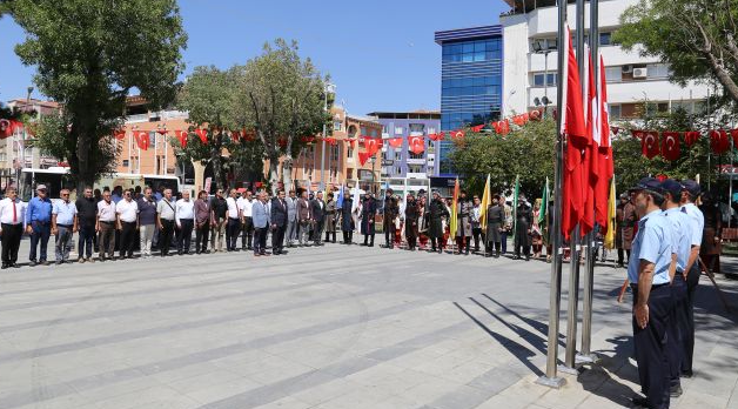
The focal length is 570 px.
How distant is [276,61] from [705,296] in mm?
24746

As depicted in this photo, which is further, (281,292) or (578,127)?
(281,292)

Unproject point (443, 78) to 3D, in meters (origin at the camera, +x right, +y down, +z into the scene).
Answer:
(7.20, -12.19, 55.20)

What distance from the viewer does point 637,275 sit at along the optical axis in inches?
194

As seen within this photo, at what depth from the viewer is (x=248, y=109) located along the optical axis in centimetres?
3258

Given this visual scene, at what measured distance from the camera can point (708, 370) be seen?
19.8 feet

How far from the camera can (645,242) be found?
458 centimetres

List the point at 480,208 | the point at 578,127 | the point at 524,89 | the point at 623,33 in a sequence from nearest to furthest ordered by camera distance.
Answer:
the point at 578,127
the point at 480,208
the point at 623,33
the point at 524,89

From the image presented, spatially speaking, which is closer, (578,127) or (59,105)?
(578,127)

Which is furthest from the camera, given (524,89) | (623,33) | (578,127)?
(524,89)

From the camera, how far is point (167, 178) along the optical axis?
35702 millimetres

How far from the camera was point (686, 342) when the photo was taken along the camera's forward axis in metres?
5.75

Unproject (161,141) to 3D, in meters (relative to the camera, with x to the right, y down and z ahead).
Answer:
(-19.35, -5.87, 53.16)

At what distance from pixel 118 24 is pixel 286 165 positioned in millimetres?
19726

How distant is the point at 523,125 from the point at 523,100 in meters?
17.8

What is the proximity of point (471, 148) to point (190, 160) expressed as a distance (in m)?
23.6

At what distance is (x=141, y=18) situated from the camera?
1488 centimetres

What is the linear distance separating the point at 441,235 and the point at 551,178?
11188 millimetres

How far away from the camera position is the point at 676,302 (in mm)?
4665

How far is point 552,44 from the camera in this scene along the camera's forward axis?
46.0 meters

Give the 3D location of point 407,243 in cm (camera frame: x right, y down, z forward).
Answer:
(135, 139, 2027)

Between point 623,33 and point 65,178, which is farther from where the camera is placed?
point 65,178

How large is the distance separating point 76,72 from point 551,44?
3960 centimetres
